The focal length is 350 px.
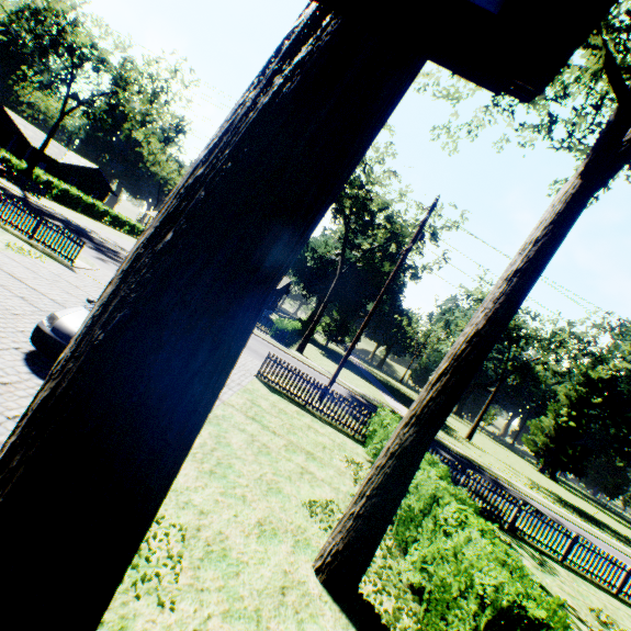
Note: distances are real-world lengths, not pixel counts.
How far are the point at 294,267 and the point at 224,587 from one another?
57001 mm

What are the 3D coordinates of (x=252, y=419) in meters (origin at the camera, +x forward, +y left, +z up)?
(10.77, 1.92, -3.18)

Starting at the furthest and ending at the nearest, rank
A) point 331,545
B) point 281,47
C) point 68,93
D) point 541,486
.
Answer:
point 541,486 > point 68,93 > point 331,545 > point 281,47

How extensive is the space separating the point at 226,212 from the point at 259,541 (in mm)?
5988

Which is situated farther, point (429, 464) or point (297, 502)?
point (429, 464)

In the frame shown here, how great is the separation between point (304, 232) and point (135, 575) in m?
4.62

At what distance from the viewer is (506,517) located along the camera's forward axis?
15412mm

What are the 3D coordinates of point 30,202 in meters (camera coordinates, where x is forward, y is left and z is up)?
(28.31, 23.59, 9.35)

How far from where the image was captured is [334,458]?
38.0 ft

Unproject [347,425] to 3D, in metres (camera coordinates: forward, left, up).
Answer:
(15.64, -1.39, -4.82)

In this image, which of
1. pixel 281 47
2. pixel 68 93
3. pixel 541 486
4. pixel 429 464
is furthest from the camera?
pixel 541 486

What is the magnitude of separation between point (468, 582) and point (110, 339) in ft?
21.5

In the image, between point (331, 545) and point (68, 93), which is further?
point (68, 93)

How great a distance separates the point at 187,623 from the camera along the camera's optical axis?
3953 mm

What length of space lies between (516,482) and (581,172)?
33.9 metres

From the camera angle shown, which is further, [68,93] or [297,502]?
[68,93]

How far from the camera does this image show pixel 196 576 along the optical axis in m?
4.58

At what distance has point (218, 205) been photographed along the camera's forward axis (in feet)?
5.36

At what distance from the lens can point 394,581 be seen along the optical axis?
22.6 feet

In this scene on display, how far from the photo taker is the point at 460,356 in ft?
19.3

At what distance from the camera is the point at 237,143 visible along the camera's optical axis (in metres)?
1.66

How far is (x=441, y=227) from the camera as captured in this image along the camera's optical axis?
33692 mm

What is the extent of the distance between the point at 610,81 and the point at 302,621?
9.30 metres
